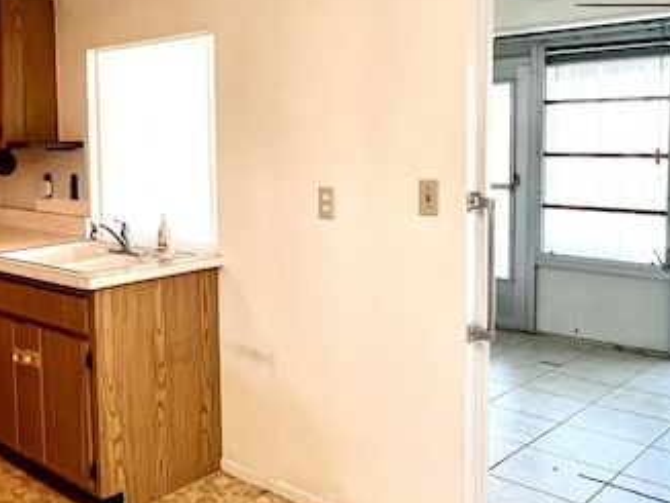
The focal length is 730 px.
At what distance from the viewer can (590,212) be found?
5411 millimetres

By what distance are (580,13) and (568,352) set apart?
2202mm

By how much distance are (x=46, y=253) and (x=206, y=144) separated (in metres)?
0.90

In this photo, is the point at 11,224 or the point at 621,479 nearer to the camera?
the point at 621,479

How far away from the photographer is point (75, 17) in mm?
3461

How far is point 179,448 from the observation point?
2953 mm

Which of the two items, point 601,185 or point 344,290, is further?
point 601,185

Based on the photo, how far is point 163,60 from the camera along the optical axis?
3.38 metres

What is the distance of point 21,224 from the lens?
13.1 ft

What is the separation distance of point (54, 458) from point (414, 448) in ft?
4.59

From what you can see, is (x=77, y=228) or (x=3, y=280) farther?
(x=77, y=228)

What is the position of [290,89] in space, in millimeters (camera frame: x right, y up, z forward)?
(-167, 601, 2685)

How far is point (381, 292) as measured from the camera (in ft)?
8.38

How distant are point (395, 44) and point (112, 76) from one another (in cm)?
174

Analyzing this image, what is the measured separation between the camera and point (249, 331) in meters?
2.97

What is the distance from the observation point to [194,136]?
3292 millimetres

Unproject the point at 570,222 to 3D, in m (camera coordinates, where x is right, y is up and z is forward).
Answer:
(1.63, 0.22, 5.52)

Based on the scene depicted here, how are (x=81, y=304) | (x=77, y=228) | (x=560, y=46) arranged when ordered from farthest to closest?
1. (x=560, y=46)
2. (x=77, y=228)
3. (x=81, y=304)

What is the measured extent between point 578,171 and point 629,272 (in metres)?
0.76

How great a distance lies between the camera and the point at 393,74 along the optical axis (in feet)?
7.91

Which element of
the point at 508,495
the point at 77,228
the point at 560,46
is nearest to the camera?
the point at 508,495

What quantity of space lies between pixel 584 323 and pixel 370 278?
3358 millimetres

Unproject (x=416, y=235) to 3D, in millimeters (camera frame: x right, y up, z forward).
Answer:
(251, 57, 2438)
